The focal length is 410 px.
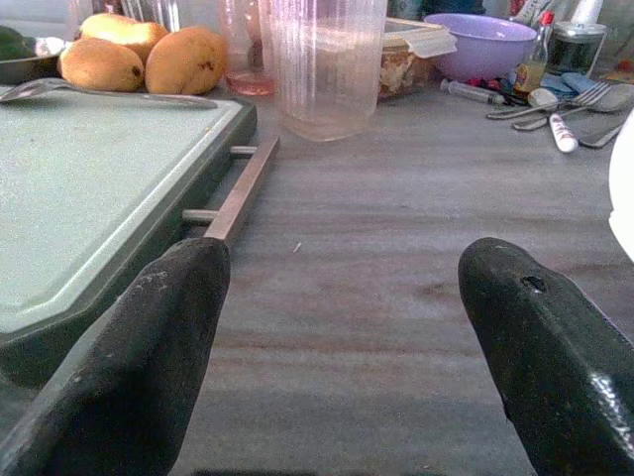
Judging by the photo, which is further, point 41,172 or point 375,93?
point 375,93

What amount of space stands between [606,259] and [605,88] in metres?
0.341

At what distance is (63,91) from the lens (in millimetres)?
355

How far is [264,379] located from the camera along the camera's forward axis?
14.4cm

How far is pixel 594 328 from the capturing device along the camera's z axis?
61 mm

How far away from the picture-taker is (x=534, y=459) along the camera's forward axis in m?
0.070

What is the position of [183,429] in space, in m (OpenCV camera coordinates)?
(-0.025, 0.036, 0.074)

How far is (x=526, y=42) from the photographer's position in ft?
1.457

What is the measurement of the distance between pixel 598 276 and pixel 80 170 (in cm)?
28.2

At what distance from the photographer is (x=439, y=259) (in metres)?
0.204

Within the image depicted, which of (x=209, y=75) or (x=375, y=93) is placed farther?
(x=209, y=75)

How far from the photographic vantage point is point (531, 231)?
225 millimetres

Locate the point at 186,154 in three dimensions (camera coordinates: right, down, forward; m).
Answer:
(-0.084, -0.052, 0.255)

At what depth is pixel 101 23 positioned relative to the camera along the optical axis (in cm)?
43.7

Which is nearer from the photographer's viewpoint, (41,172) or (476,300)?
(476,300)

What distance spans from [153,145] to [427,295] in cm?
19.9

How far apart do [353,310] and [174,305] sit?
4.50 inches

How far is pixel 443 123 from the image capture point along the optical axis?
1.227ft

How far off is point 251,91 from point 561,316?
0.419m

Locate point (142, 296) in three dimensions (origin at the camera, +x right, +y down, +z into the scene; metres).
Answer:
(-0.030, 0.010, 0.068)

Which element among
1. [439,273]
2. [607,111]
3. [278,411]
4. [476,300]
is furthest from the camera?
[607,111]

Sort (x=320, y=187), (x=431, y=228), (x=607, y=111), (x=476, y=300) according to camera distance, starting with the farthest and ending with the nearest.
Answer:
(x=607, y=111), (x=320, y=187), (x=431, y=228), (x=476, y=300)

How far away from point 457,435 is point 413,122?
0.302 meters
